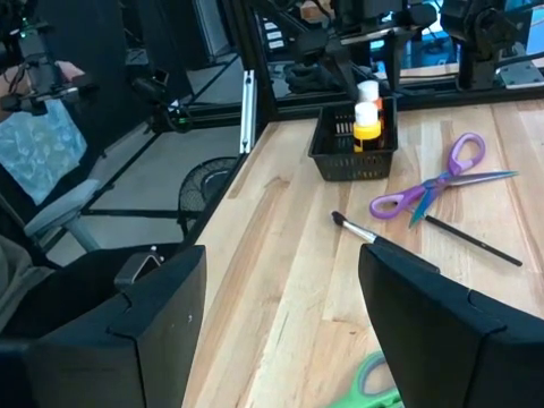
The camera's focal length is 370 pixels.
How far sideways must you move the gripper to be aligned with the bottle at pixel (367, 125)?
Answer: right by 4.9in
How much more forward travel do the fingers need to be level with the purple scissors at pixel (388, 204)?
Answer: roughly 12.6in
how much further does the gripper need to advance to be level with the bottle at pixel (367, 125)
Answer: roughly 14.2in
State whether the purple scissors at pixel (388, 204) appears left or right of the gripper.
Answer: right
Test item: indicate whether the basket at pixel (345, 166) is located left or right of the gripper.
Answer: right
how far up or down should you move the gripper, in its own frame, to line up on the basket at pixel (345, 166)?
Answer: down by 2.8in
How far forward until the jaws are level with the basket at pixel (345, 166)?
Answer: roughly 14.8in
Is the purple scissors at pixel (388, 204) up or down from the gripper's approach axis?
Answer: down
